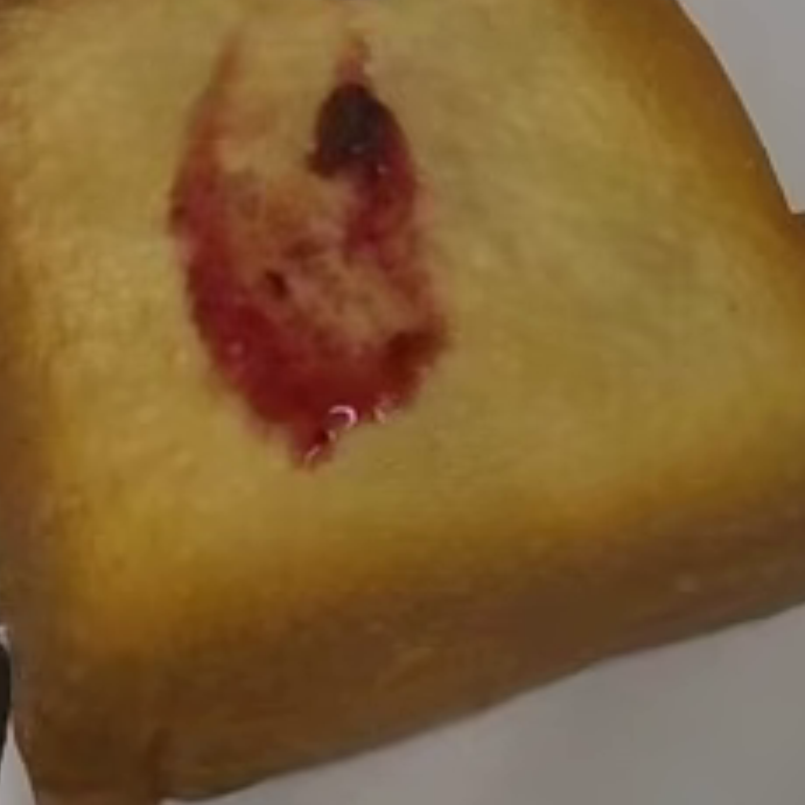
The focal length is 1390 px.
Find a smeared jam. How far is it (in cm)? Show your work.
Pixel: (302, 267)
Edges: (188, 272), (415, 231)
Size in pixels = √((415 - 188)² + (272 - 231)²) = 231 px
Physical size ≈ 2.8 cm
Distance = focal length × physical size / size in pixels = 1390 × 2.8 / 231 = 16.8 cm
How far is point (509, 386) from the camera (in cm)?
15.4
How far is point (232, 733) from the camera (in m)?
0.140
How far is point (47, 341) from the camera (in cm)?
15.8
